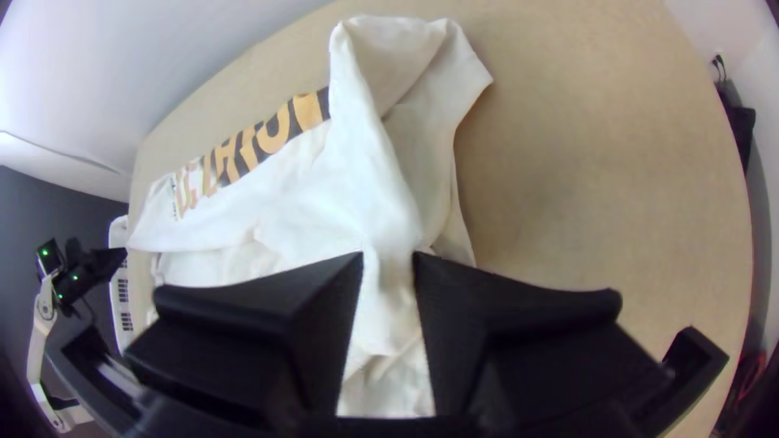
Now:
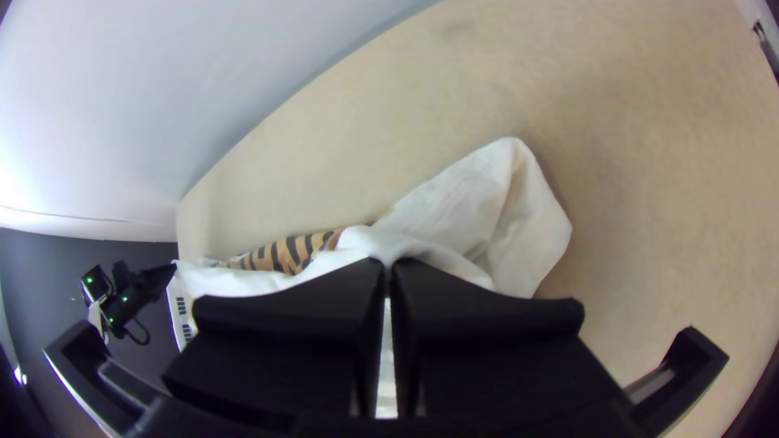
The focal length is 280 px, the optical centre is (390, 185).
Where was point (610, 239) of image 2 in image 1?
[523, 98]
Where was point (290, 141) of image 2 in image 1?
[275, 56]
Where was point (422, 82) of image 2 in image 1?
[389, 11]
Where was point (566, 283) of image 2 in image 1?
[489, 129]
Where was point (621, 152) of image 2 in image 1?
[529, 47]
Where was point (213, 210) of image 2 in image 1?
[180, 131]
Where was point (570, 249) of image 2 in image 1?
[490, 102]
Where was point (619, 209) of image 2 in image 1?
[528, 80]
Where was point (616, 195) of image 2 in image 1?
[525, 71]
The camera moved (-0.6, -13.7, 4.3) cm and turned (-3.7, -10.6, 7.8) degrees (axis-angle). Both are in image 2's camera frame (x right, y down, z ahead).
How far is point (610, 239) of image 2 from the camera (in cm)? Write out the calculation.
In image 1: (523, 98)
Lens distortion: too large to triangulate
Depth by eye: about 13.5 cm
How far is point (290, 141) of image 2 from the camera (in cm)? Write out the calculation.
In image 1: (275, 56)
Lens distortion: too large to triangulate
Depth by eye: about 32.2 cm
